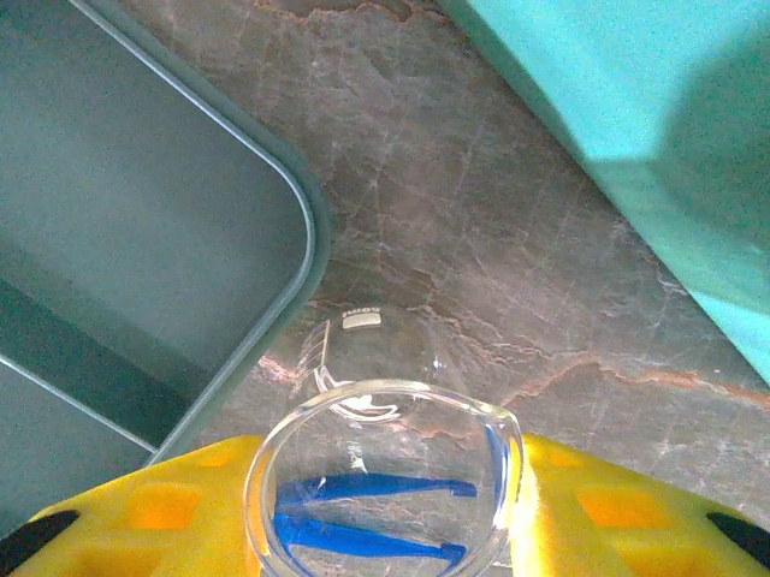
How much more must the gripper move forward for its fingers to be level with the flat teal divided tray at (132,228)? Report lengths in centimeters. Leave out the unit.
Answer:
5.0
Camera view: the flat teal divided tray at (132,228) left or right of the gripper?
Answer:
left
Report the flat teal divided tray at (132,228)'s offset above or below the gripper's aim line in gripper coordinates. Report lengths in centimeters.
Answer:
up: 3.1
